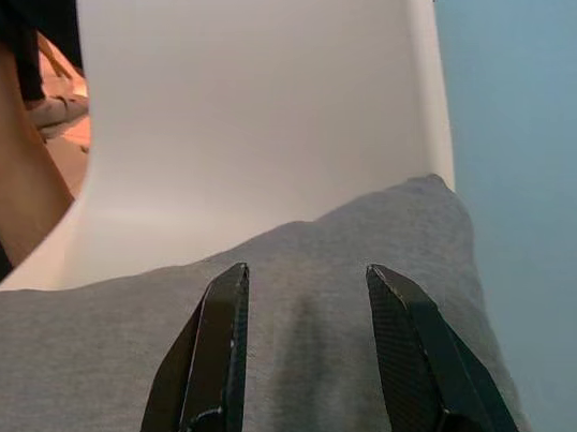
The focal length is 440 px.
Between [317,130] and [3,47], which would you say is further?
[3,47]

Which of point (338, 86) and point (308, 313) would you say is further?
point (338, 86)

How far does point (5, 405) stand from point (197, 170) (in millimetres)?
264

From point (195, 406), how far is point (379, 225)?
15.8cm

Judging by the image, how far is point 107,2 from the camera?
1.200ft

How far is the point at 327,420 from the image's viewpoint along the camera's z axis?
0.134m

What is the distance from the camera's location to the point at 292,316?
0.164 m

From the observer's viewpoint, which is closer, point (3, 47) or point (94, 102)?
point (94, 102)

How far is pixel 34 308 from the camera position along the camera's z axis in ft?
0.728

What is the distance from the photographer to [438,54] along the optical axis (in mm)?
293

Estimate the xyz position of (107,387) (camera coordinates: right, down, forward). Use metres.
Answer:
(-0.071, 0.068, 0.168)

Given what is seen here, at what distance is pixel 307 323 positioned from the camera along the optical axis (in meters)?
0.161

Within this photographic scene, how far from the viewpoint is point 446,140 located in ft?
1.055

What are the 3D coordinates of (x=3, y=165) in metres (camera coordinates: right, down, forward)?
(-0.393, -0.070, 0.585)

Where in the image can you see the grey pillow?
(253, 397)

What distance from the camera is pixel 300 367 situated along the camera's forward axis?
0.481ft

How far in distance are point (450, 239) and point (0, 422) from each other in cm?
20.7
